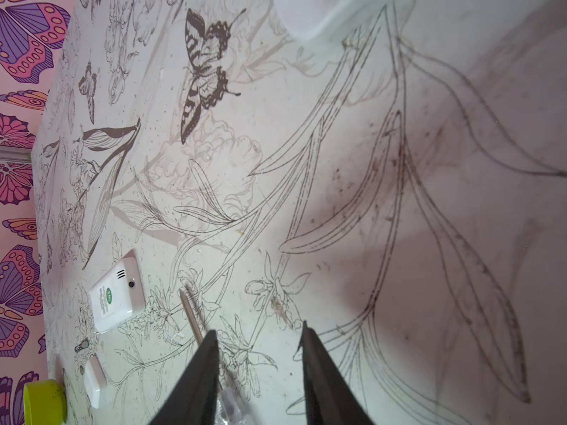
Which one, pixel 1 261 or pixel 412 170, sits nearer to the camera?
pixel 412 170

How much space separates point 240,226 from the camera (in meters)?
0.147

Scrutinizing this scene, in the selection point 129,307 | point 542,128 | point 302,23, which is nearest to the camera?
point 542,128

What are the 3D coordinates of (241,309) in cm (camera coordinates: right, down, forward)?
(-2.7, 5.7, 15.0)

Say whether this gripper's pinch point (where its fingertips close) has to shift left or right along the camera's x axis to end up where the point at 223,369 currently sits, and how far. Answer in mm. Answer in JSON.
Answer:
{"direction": "left", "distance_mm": 30}

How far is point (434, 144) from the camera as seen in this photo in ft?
0.299

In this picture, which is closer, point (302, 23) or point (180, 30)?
point (302, 23)

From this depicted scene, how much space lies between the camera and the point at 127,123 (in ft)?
0.773

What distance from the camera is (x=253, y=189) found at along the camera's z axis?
0.140m

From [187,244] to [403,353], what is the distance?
0.148 meters

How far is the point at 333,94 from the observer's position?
11.1 cm

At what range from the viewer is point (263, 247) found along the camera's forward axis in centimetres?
13.7

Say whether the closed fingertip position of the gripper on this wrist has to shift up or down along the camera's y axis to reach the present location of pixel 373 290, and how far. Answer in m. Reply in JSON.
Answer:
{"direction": "up", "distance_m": 0.018}

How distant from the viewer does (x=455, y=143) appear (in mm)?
88

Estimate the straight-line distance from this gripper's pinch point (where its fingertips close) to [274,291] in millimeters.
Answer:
40

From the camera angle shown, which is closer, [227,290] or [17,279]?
[227,290]

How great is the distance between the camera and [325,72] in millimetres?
113

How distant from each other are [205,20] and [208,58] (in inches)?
1.00

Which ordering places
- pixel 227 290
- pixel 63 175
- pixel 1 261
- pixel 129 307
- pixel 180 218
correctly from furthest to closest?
pixel 1 261 → pixel 63 175 → pixel 129 307 → pixel 180 218 → pixel 227 290

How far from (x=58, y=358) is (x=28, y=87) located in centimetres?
55.8

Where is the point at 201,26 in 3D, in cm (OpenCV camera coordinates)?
(-5.9, -12.3, 16.2)

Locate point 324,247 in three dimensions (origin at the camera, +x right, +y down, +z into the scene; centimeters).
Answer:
(1.8, 1.6, 11.7)

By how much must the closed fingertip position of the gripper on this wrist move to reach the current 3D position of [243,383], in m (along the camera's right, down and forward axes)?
(-0.014, 0.052, 0.056)

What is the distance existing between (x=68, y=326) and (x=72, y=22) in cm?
49.3

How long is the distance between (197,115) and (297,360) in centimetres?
16.0

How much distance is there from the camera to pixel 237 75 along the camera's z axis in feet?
0.473

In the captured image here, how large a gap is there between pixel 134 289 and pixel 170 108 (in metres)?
0.164
